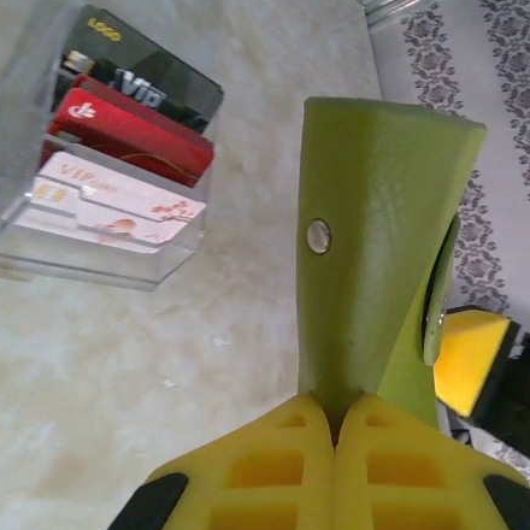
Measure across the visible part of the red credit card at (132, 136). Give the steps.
Actual size ≈ 8.8 cm
Endpoints: (63, 102), (203, 172)
Size in pixels = √((203 − 63)² + (172 − 102)²) = 157 px
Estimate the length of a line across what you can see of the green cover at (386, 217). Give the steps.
Actual size ≈ 5.4 cm
Endpoints: (372, 392), (396, 104)
Size in pixels = √((396 − 372)² + (392 − 104)²) = 289 px
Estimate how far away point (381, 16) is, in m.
0.833
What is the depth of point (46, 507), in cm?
22.7
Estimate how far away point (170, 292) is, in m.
0.320
